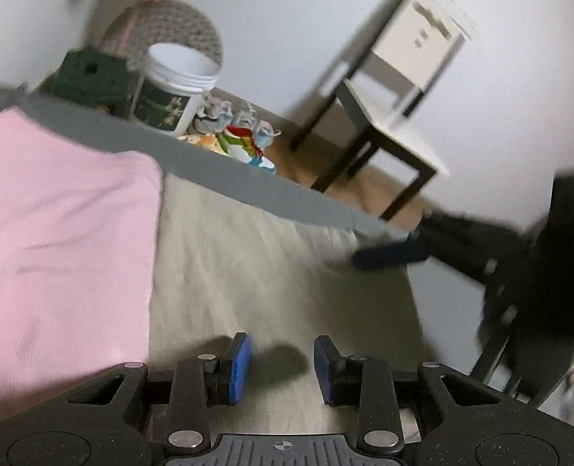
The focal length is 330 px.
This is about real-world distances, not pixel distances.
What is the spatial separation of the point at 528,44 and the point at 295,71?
123.3 cm

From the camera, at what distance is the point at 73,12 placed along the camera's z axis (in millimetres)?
723

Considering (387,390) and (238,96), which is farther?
(238,96)

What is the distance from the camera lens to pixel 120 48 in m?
0.894

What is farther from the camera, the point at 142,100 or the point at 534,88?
the point at 534,88

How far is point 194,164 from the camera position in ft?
0.744

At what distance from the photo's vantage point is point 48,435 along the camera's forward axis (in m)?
0.049

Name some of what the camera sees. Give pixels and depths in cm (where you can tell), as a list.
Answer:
- grey bed cover (265, 188): 25.7 cm
- folded pink garment (38, 239)
- black-legged side table (390, 102): 137.5 cm
- flat beige garment (265, 275)
- white lidded bucket (175, 87): 84.8 cm

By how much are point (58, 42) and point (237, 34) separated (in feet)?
2.205

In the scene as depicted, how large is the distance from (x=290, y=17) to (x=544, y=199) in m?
2.220

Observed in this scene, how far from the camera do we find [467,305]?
336 millimetres

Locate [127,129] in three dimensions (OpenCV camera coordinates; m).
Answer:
(-0.115, -0.077, 0.214)

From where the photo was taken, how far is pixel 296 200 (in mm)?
273

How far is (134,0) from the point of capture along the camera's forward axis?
0.925 meters

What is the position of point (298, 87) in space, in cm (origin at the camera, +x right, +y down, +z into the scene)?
(4.9, -62.4, 133.4)

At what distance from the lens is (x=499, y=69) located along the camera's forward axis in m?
1.272

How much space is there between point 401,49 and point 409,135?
0.381 metres

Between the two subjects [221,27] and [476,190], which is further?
[476,190]
